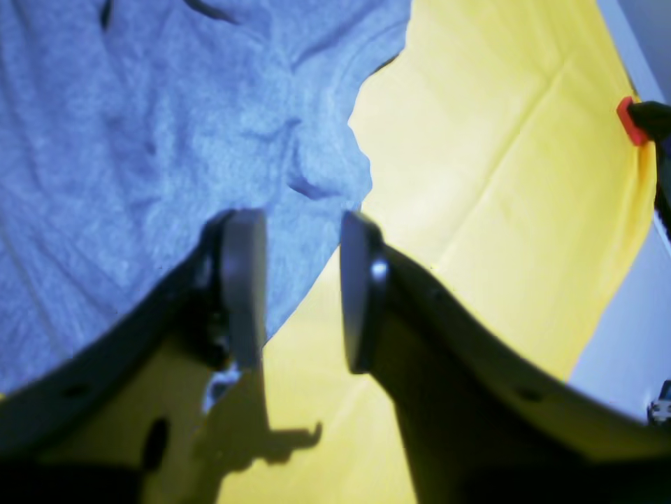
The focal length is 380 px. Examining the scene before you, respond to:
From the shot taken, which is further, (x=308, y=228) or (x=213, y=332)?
(x=308, y=228)

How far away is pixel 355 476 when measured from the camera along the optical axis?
10.86 inches

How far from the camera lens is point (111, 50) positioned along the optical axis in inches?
7.74

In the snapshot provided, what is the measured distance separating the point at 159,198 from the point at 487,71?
1.061 feet

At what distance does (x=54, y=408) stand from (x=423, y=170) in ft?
1.013

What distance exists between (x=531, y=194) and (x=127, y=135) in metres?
0.367

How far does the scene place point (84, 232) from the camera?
185mm

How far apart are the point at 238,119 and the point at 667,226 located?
22.95 inches

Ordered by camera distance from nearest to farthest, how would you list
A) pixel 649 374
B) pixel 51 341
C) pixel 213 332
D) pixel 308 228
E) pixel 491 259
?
pixel 213 332
pixel 51 341
pixel 308 228
pixel 491 259
pixel 649 374

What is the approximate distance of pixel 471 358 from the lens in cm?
6.7

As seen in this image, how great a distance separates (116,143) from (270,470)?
21.6cm

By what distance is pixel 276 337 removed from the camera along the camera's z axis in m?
0.247

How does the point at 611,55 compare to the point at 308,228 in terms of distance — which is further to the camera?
the point at 611,55

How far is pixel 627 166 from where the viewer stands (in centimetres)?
51.0

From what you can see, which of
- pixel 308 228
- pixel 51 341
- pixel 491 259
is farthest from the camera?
pixel 491 259

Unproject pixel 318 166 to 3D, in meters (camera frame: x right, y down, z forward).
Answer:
(-0.012, -0.057, 0.256)

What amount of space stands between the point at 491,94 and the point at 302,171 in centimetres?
22.9

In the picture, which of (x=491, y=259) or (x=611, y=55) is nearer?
(x=491, y=259)

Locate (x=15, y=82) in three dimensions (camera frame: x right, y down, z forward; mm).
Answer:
(-159, -84, 174)

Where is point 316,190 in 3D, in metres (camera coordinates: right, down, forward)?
(-0.014, -0.041, 0.256)

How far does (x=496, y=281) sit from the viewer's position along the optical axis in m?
0.366

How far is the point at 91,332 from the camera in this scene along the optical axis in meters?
0.182

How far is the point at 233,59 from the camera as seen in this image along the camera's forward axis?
23.3 cm
